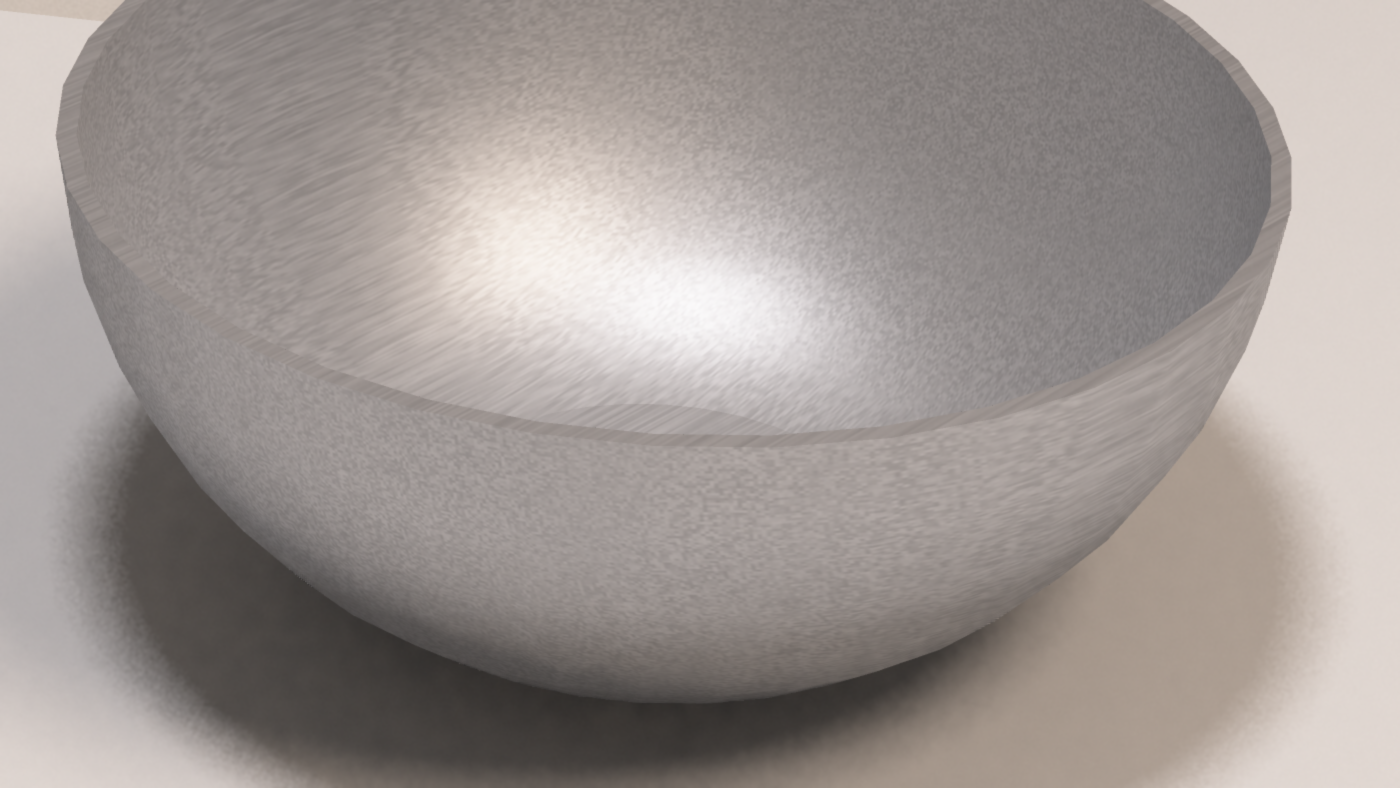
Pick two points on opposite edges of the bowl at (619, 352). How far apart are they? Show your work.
Physical size ≈ 16.0 cm
Endpoints: (113, 352), (1243, 352)
Size in pixels = 1243 - 113 = 1130 px
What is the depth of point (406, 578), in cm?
59.9
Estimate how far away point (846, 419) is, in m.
0.709
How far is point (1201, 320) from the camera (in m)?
0.603
